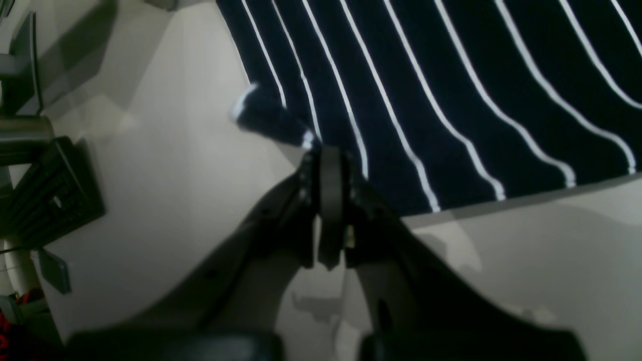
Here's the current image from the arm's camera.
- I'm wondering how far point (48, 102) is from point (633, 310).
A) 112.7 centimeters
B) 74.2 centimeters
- B
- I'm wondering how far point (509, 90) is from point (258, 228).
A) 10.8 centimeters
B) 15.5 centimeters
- B
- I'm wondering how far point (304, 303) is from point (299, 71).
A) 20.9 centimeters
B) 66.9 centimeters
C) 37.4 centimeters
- A
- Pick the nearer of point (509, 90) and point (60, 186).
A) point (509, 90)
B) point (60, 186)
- A
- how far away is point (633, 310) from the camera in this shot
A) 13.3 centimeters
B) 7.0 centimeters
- A
